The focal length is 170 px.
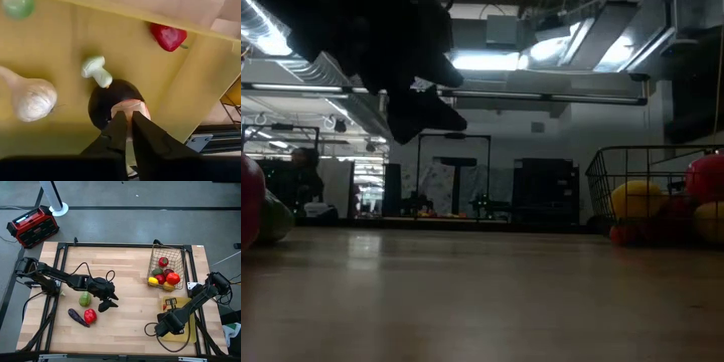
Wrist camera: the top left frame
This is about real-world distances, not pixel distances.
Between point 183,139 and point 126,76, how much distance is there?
0.11 m

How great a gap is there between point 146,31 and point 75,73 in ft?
0.32

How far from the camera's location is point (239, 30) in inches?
8.60

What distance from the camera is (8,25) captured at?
0.509 ft

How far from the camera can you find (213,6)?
0.626ft

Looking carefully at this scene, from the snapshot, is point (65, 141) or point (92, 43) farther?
point (65, 141)

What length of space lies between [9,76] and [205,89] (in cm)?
21.7

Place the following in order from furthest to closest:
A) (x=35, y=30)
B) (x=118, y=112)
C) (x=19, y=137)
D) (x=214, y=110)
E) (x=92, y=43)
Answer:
(x=214, y=110) → (x=19, y=137) → (x=92, y=43) → (x=35, y=30) → (x=118, y=112)

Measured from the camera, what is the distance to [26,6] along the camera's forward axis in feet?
0.42

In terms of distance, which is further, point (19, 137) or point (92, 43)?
point (19, 137)

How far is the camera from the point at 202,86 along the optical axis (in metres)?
0.20

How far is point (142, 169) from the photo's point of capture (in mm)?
86

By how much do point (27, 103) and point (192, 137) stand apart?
0.28 meters

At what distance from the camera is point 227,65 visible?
171 millimetres

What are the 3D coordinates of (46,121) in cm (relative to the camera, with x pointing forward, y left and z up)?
(23.8, 10.6, -4.5)

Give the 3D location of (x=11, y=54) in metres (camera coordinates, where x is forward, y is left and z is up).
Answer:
(0.171, 0.114, 0.037)

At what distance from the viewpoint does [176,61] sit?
0.22 meters

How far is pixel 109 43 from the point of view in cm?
18.9

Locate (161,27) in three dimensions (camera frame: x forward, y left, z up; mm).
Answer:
(171, -42, 64)

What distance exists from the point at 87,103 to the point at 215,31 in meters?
0.19

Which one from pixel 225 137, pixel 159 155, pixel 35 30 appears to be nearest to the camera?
pixel 159 155

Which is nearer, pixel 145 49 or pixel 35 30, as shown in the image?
pixel 35 30

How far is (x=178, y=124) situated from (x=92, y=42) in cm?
15.9
